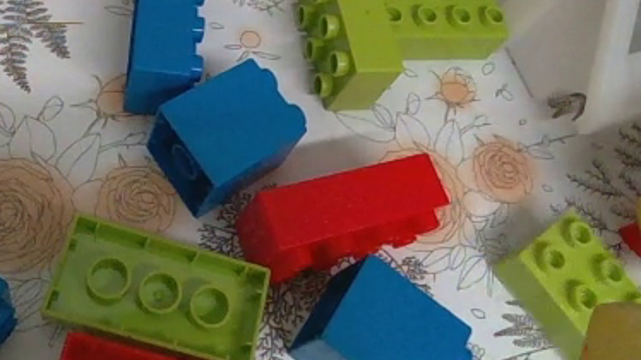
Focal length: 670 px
If the arm adds an item to the left end of the row formed by the blue brick at (225, 131) and the red brick at (343, 211), which one does it go next to, the red brick at (343, 211) or the blue brick at (225, 131)?
=> the blue brick
If the camera panned left, would the green plate at (158, 288)'s distance from the centre of the view grow?
=> no
If a cloth were dragged sideways across the view toward the left, which would be the final one it met, the red brick at (343, 211) or the blue brick at (225, 131)?
=> the blue brick
